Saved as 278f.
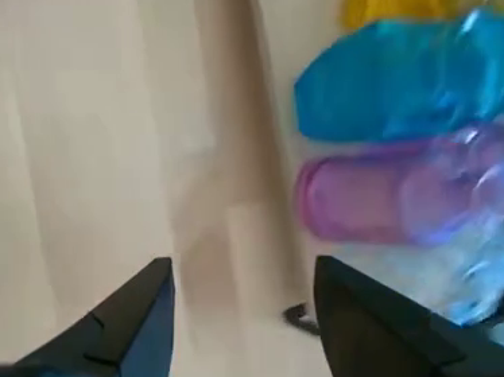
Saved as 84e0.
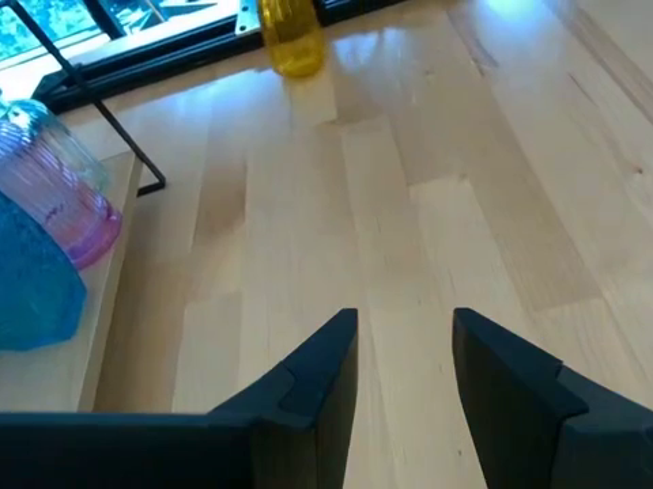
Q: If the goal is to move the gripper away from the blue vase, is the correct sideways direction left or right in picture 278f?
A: left
